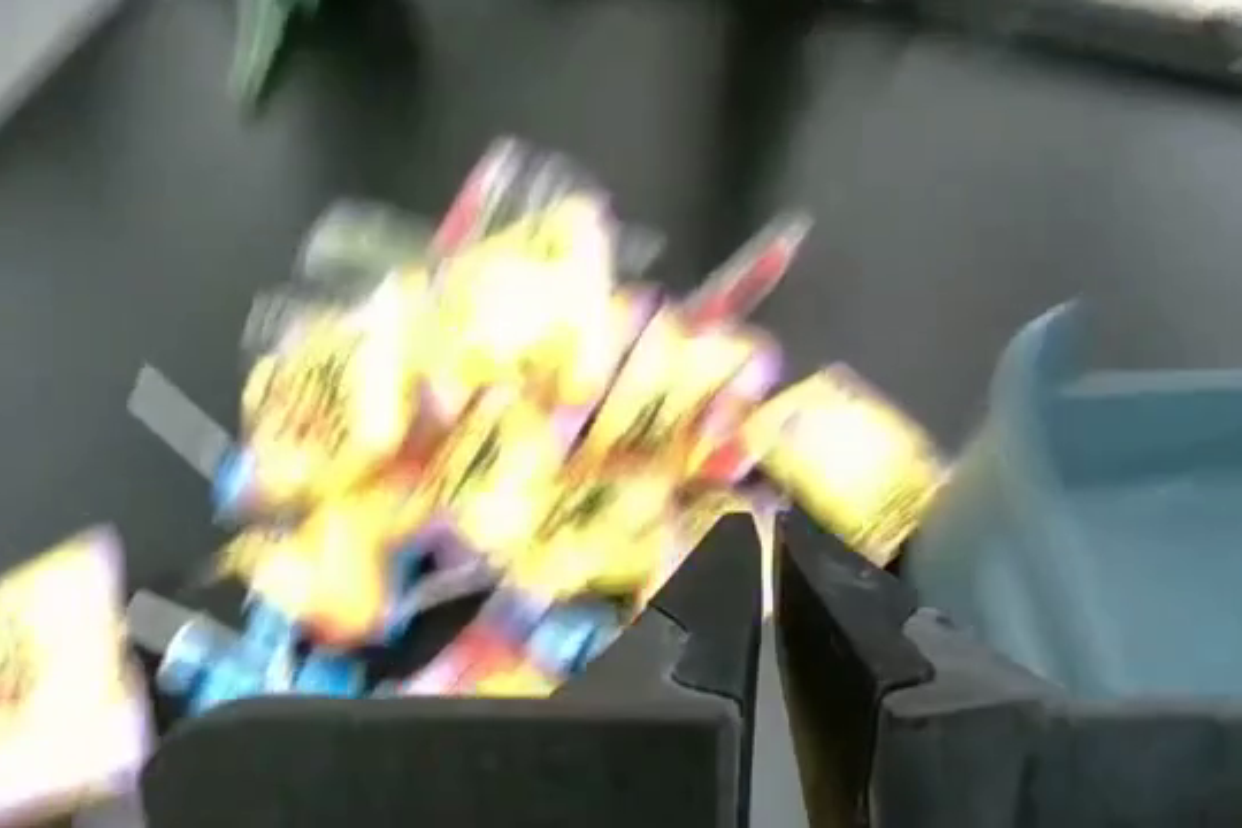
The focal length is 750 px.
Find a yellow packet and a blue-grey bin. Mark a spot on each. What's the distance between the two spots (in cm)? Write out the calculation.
Yellow packet: at (849, 456), depth ≈ 30.2 cm
Blue-grey bin: at (1167, 537), depth ≈ 31.3 cm
Offset in the image plane ≈ 14.2 cm
Depth offset = 31.3 − 30.2 = 1.1 cm
Straight-line distance = √(offset in the image plane² + depth offset²) = √(14.2² + 1.1²) = 14.2 cm
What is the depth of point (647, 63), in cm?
43.8
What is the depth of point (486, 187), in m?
0.369
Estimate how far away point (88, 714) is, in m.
0.226
